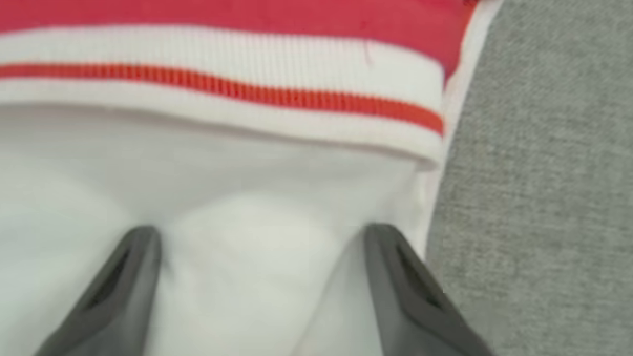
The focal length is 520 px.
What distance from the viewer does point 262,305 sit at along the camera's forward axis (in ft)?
0.31

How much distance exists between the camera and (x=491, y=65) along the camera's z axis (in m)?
0.11

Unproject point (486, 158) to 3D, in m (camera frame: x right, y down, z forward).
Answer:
(0.034, -0.004, 0.110)

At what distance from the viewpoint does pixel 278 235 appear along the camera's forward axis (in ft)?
0.32

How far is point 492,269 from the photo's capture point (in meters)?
0.11

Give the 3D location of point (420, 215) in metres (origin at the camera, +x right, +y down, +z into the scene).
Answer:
(0.020, 0.008, 0.103)

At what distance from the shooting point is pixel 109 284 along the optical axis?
8.2 cm

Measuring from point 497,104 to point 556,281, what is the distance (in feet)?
0.12

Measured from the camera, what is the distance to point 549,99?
0.12 m

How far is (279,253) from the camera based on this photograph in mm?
97

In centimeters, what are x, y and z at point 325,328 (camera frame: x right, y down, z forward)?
(0.2, 2.9, 10.0)

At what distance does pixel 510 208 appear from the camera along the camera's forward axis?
0.11 metres

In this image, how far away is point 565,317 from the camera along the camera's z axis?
0.11 m

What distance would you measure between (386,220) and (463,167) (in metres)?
0.02
